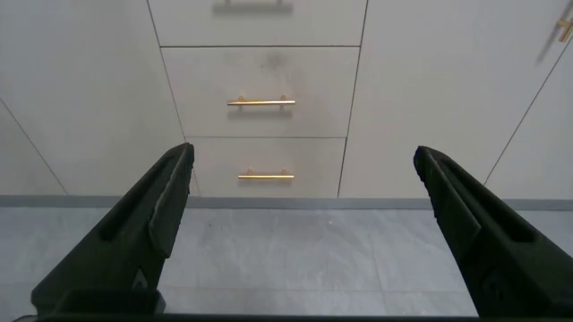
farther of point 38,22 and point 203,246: point 203,246
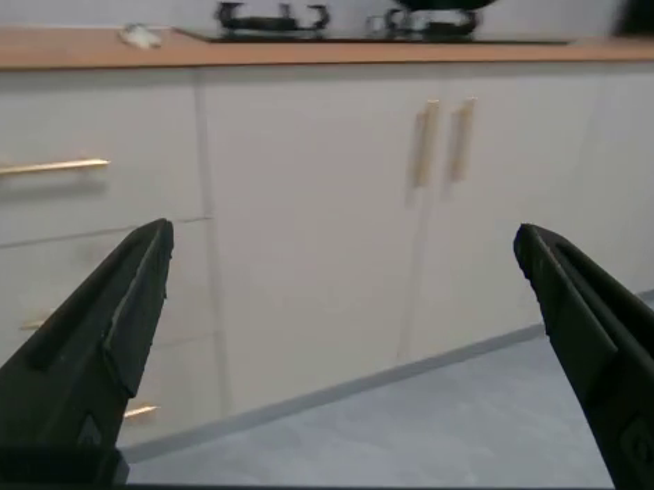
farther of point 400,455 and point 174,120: point 400,455
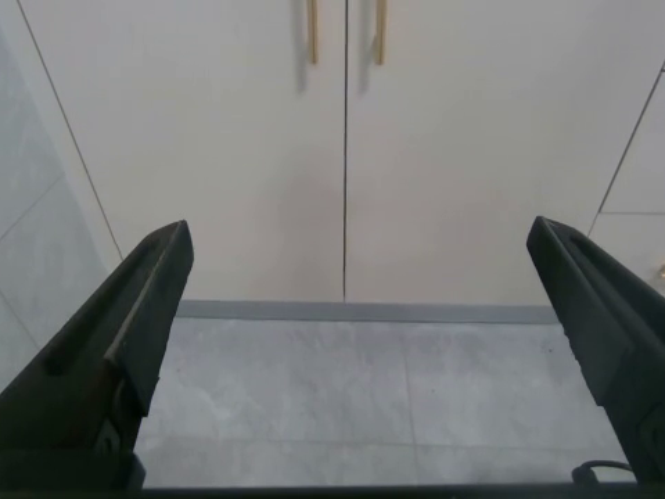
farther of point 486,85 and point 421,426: point 421,426
